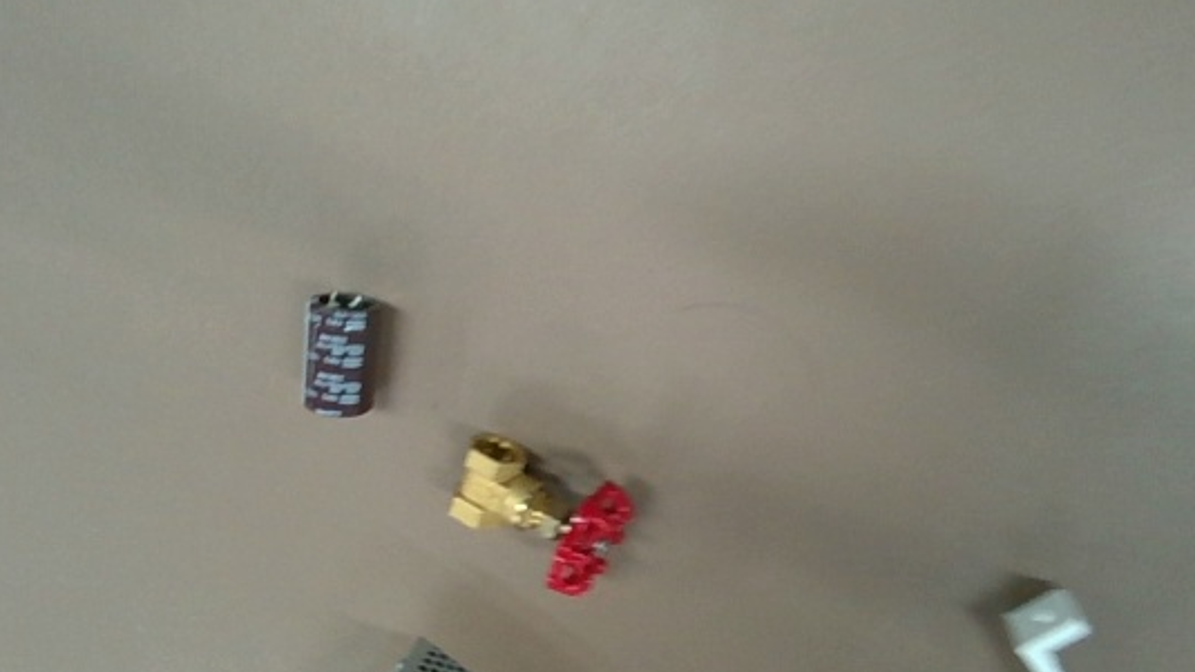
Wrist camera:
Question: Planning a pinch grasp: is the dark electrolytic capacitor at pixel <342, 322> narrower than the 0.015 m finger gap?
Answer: No

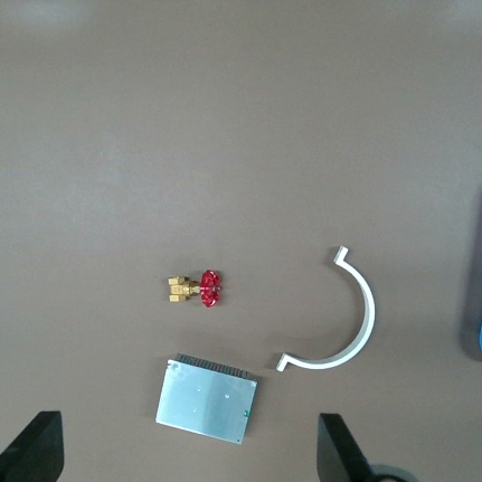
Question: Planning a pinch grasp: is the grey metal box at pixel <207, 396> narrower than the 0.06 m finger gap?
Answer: No

